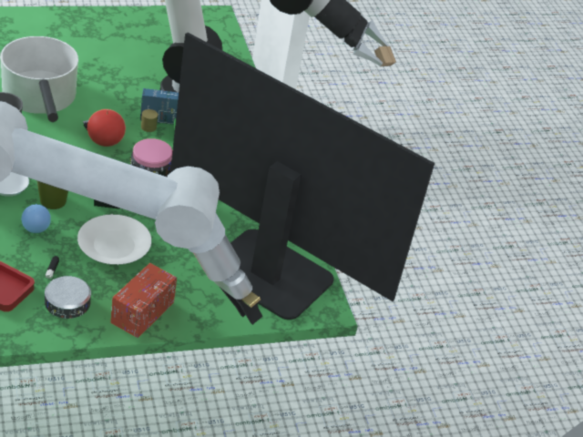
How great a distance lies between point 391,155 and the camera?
79.32 inches

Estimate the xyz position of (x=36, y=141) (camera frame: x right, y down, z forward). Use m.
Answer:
(-0.390, -0.118, 1.802)

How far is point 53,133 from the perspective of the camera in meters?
2.59

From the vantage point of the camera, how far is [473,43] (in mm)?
4834

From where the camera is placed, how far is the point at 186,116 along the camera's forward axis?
2.27 meters

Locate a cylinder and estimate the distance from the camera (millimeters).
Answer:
(149,120), 2622 millimeters

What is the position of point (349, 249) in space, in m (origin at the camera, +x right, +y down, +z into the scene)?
(0.107, 0.058, 2.185)

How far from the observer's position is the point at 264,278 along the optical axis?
7.620 feet

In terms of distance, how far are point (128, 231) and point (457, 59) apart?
2632 millimetres

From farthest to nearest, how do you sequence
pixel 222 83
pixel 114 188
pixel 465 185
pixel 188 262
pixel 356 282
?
pixel 465 185
pixel 356 282
pixel 188 262
pixel 222 83
pixel 114 188

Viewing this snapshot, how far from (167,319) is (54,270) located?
0.24 meters

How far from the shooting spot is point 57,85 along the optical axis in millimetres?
2600

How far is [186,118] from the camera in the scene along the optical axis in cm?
226.9

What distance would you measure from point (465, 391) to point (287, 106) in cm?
154.8

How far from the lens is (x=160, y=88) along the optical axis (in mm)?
2723

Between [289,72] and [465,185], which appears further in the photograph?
[465,185]

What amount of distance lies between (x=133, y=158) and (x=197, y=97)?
267mm

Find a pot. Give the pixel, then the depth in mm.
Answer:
(40, 65), 2740 mm

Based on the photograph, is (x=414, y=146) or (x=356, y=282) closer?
(x=356, y=282)
